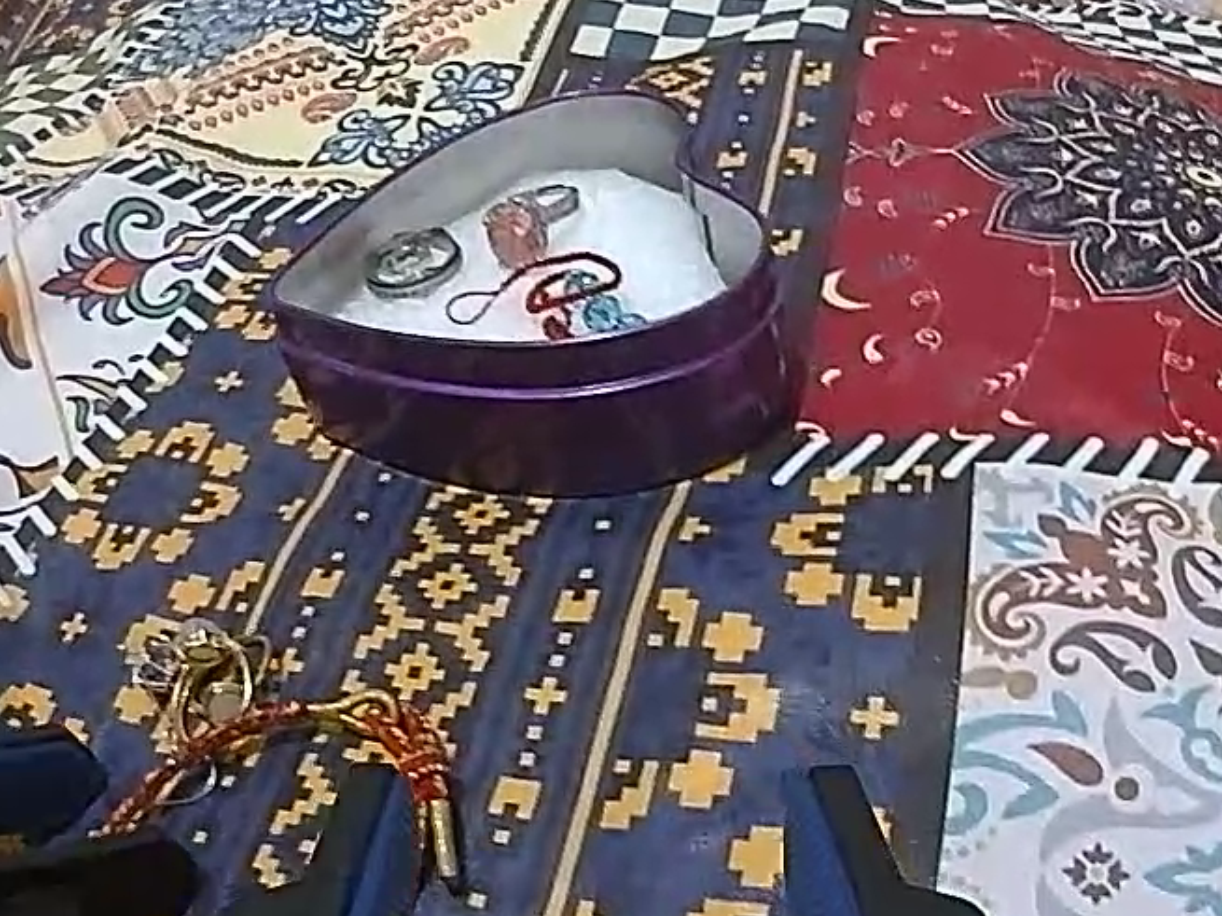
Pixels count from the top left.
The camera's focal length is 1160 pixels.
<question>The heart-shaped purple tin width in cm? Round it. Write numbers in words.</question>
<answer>ten centimetres</answer>
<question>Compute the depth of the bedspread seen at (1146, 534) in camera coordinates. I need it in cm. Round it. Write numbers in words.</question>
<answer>seventeen centimetres</answer>
